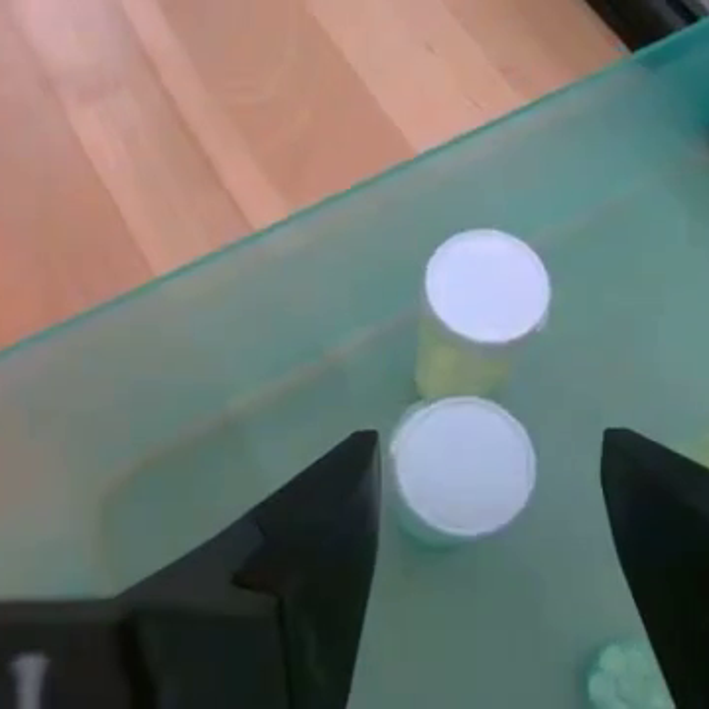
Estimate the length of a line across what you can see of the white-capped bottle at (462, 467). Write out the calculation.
Actual span ≈ 2.5 cm
Edges: (462, 398), (462, 540)
Span in the image = 540 − 398 = 142 px
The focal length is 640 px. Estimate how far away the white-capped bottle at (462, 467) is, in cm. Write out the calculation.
Distance from the camera = focal length × actual span / span in the image = 640 × 2.5 / 142 = 11.3 cm
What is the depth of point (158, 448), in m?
0.173
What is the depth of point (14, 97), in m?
0.206
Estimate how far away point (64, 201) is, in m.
0.193
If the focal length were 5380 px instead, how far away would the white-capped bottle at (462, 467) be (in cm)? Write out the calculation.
Distance from the camera = focal length × actual span / span in the image = 5380 × 2.5 / 142 = 94.7 cm
